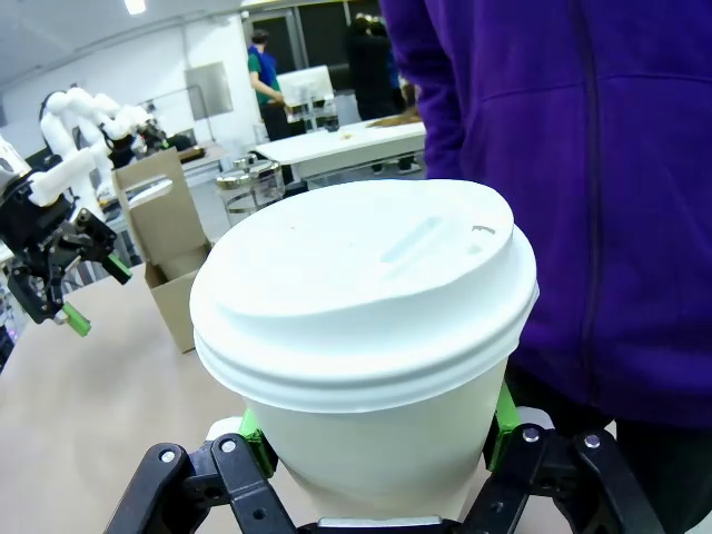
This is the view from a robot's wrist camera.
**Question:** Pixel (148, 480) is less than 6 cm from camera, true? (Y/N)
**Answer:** N

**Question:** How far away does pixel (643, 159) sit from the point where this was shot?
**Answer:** It's about 16.8 cm away.

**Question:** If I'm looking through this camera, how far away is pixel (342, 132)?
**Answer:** It's roughly 176.3 cm from the lens.

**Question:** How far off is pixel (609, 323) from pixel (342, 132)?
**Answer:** Estimated: 170.2 cm.

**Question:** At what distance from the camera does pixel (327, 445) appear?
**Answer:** About 8.4 cm from the camera.

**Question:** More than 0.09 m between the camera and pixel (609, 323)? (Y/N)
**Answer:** Y

